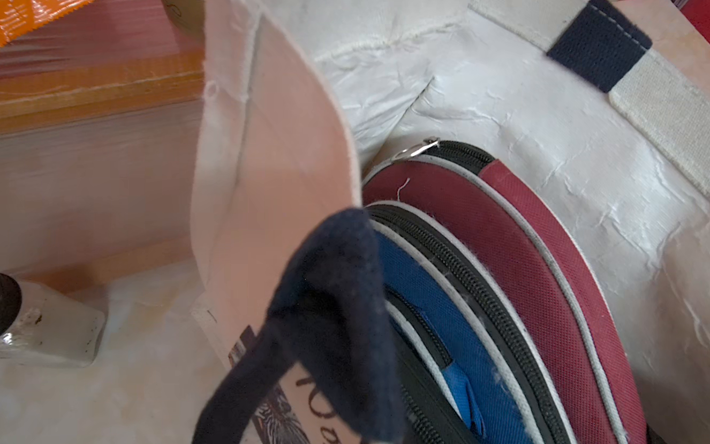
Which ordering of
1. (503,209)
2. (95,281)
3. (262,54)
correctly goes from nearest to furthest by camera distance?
(262,54), (503,209), (95,281)

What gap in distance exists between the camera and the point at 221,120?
4.15 inches

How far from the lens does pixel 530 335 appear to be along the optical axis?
112mm

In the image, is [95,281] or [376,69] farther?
[95,281]

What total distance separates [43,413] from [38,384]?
0.072 feet

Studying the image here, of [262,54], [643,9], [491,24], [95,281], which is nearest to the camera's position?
[262,54]

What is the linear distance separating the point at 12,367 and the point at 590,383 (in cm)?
39.2

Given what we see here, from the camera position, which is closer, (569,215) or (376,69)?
(376,69)

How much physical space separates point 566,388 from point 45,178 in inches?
17.54

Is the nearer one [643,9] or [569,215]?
[569,215]

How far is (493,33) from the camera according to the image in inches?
6.18

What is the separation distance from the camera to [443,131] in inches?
7.13

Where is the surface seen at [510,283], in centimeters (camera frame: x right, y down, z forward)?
(5.4, 2.0, 11.9)

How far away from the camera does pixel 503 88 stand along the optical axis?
0.168 metres

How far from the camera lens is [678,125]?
14.3cm

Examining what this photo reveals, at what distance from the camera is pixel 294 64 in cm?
8.2

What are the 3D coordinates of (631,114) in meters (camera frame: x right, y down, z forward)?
(0.121, -0.044, 0.150)

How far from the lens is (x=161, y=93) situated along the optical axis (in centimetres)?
22.8

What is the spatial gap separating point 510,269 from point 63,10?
277mm

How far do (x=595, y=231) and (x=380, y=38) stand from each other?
5.33 inches

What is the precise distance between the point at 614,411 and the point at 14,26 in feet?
1.088

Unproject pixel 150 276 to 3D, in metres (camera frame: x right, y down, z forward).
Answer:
(-0.180, 0.046, 0.330)

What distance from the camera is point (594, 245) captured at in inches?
6.82
